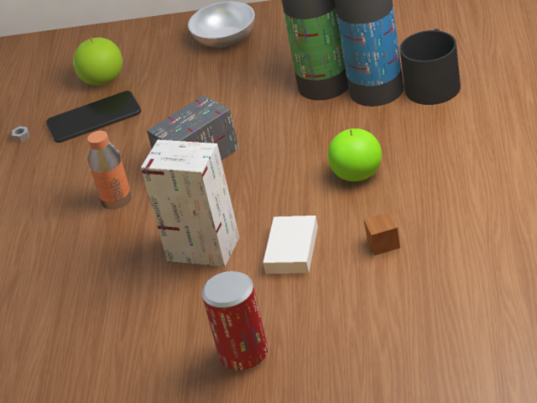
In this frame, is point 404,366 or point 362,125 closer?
point 404,366

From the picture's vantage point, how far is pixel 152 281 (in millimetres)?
1968

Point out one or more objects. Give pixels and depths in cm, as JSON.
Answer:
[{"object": "can", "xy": [235, 320], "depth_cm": 174.0}, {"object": "mug", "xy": [430, 67], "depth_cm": 214.1}]

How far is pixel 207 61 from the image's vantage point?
94.29 inches

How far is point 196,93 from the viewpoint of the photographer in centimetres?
232.3

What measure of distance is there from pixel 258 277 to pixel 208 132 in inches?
11.46

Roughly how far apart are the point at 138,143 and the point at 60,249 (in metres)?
0.262

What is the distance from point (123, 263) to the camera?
6.597 ft

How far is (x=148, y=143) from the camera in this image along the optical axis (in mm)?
2235

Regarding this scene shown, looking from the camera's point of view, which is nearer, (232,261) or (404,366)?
(404,366)

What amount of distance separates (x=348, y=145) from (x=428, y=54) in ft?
0.960

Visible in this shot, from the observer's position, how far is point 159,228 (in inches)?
77.06

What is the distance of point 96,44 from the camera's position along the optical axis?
92.58 inches

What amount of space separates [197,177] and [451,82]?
51.3 centimetres

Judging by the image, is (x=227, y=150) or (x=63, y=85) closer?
(x=227, y=150)

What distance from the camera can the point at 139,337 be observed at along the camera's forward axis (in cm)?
188.3

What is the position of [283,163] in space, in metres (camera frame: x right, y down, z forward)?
(0.023, -0.059, 2.133)

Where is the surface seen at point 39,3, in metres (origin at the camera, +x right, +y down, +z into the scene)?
(-0.421, -0.362, 2.537)
